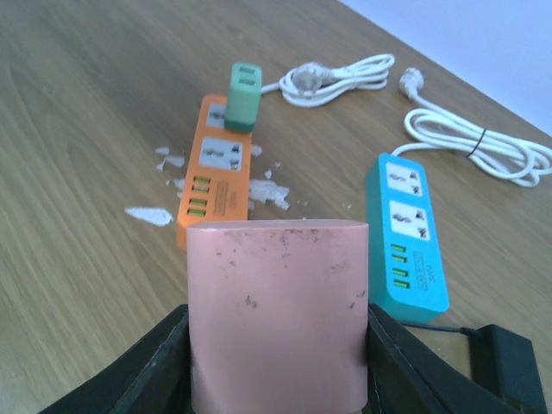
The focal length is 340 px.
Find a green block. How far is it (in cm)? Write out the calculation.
Pixel: (246, 79)
Opposite edges: (238, 131), (249, 64)
Apparent span = sqrt((249 - 238)^2 + (131 - 64)^2) = 68 px
Real span ≈ 5.8 cm
Depth = focal length * real span / apparent span = 340 * 5.8 / 68 = 29.0 cm
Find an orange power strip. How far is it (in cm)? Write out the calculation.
Pixel: (216, 194)
Opposite edges: (187, 169), (248, 181)
Apparent span = sqrt((248 - 187)^2 + (181 - 169)^2) = 62 px
Real span ≈ 4.8 cm
Depth = focal length * real span / apparent span = 340 * 4.8 / 62 = 26.3 cm
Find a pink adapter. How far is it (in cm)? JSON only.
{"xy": [279, 286], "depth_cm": 7.1}
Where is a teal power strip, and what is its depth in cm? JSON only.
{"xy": [407, 284], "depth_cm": 24.5}
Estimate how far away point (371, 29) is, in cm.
60.4
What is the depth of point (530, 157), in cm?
36.8
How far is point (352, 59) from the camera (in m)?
0.51
